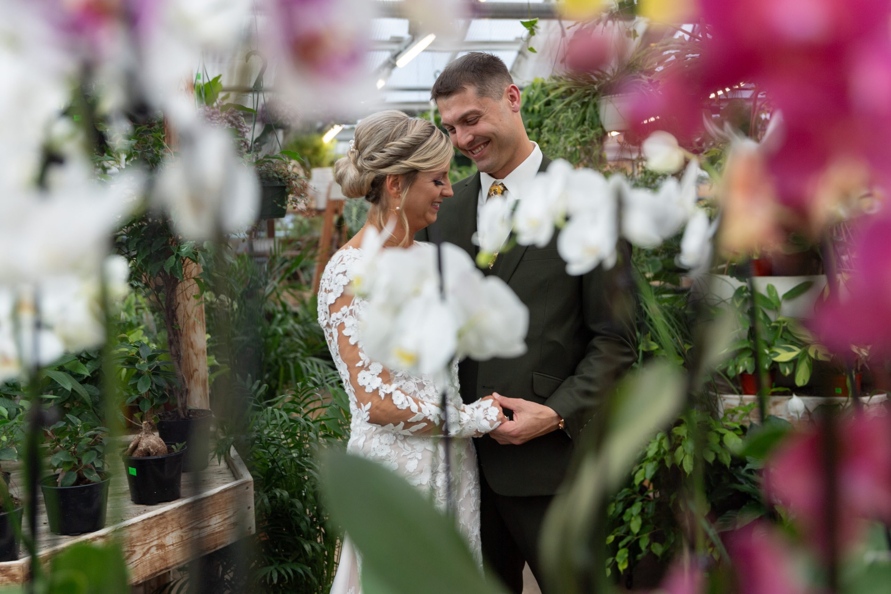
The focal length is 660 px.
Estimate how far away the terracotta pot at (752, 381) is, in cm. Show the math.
Endpoints: (739, 379), (774, 376)
Physical size ≈ 12.3 cm
Apparent size = sqrt((774 - 739)^2 + (379 - 376)^2) = 35 px
Distance = focal length * physical size / apparent size = 660 * 12.3 / 35 = 231.9 cm
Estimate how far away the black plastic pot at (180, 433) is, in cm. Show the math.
Endpoints: (189, 408), (189, 471)
Physical size ≈ 20.6 cm
Apparent size = 471 - 408 = 63 px
Distance = focal length * physical size / apparent size = 660 * 20.6 / 63 = 215.8 cm
